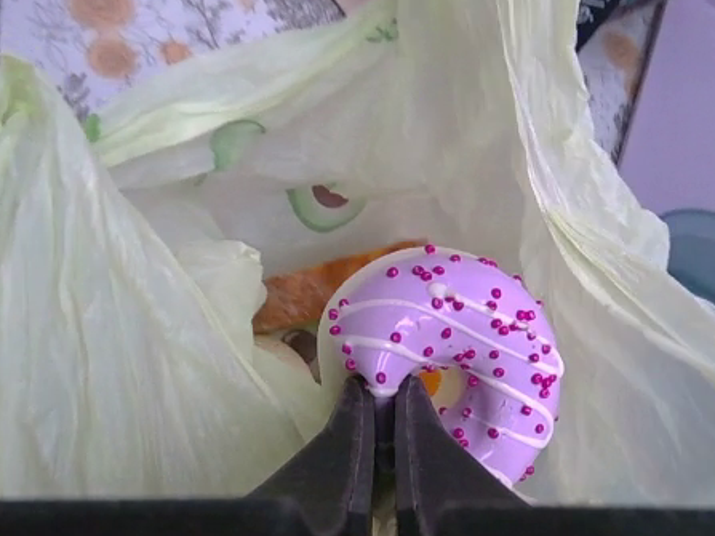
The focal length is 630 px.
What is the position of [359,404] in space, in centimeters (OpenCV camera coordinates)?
(0.0, 2.6, 12.0)

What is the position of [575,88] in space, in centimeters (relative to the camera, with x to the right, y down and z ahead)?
(6.6, -5.4, 18.9)

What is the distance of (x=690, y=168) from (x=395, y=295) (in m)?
0.46

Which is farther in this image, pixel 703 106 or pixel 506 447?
pixel 703 106

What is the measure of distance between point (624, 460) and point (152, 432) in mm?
129

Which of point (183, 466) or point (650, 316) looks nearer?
point (183, 466)

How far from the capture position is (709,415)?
16.2cm

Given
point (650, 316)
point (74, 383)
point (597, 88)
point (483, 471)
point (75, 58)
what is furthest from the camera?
point (597, 88)

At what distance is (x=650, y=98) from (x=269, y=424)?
0.49 meters

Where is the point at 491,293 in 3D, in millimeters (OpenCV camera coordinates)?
(31, 6, 141)

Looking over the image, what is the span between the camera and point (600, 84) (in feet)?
1.68

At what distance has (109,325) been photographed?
0.14 meters

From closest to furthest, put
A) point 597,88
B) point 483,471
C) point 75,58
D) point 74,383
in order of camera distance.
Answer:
point 483,471 < point 74,383 < point 75,58 < point 597,88

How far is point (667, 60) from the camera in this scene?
539mm

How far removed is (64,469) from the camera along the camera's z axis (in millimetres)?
134

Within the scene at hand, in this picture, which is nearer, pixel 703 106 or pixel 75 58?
pixel 75 58

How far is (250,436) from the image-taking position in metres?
0.14

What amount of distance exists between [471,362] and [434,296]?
0.061ft

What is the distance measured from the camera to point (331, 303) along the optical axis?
0.468 feet

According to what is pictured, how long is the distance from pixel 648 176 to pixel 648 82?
9.5 cm

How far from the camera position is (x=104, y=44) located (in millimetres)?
404

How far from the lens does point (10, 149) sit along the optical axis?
0.15m
